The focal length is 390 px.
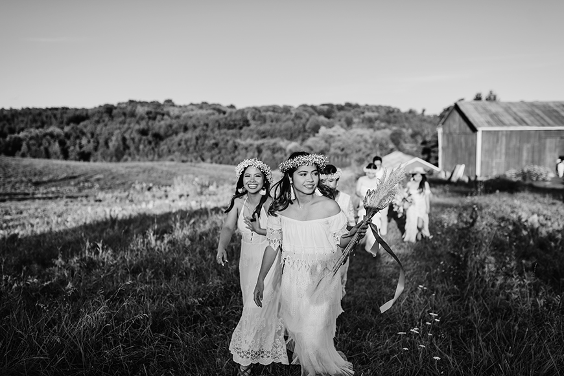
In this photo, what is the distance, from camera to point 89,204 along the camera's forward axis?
1211 cm

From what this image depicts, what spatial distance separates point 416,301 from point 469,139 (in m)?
24.3

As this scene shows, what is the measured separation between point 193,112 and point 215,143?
26.4 ft

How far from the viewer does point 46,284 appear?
15.0 feet

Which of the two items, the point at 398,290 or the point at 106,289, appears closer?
the point at 398,290

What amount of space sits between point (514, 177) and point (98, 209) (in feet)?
75.7

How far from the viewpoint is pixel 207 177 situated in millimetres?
17734

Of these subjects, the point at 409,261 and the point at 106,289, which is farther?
the point at 409,261

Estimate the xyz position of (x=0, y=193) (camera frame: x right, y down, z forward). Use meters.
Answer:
(-9.16, 0.17, 12.56)

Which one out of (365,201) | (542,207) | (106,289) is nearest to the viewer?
(365,201)

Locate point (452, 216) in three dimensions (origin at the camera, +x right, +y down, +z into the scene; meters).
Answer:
(4.46, 0.74, 10.08)

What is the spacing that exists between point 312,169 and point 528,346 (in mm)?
2593

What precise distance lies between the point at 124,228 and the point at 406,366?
239 inches

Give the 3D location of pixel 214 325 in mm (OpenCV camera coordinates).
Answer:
(-705, 1429, 4016)

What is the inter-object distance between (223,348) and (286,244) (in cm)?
127

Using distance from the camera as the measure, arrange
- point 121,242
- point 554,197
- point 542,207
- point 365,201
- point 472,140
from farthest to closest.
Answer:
point 472,140 → point 554,197 → point 542,207 → point 121,242 → point 365,201

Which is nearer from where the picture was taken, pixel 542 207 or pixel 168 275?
pixel 168 275

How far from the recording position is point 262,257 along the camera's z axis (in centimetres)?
339

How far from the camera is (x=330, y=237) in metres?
3.11

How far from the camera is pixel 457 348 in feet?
12.3

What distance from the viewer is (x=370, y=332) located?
13.2 ft

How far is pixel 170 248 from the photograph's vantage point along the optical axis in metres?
6.11

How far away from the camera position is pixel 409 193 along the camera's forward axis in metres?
8.58
